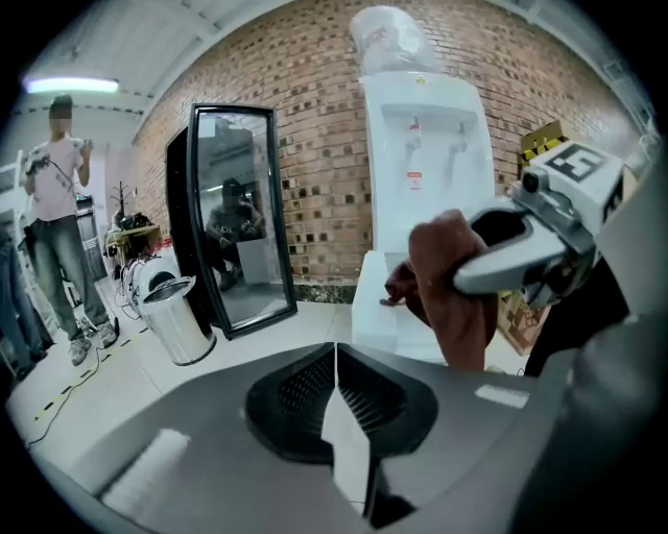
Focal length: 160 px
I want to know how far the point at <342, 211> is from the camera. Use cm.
74.4 centimetres
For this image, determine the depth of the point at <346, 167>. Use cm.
67.0 centimetres
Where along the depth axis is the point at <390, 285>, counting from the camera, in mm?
157 millimetres
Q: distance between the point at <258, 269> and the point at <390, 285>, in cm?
66.7 centimetres
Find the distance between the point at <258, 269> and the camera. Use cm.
68.9 centimetres
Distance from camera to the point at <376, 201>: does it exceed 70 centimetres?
No
